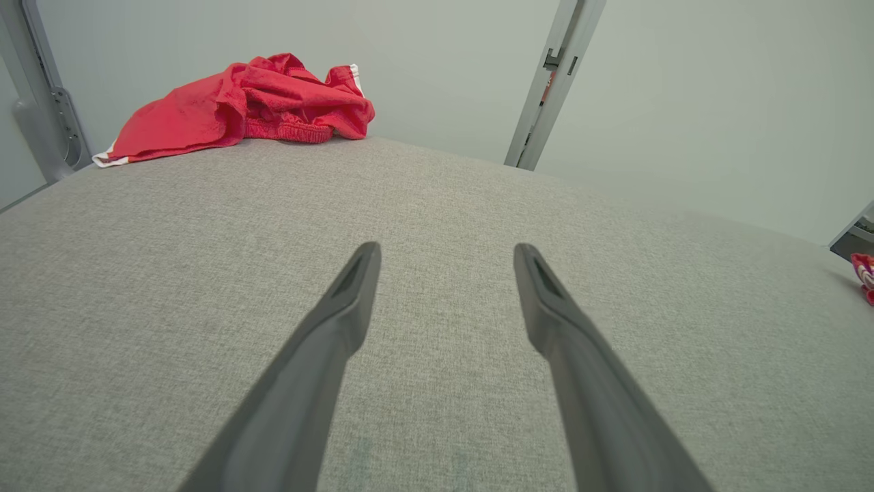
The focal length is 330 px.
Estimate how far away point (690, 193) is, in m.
0.81
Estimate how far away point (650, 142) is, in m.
0.73
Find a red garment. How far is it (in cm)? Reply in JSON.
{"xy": [262, 100], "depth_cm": 34.8}
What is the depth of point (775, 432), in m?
0.20
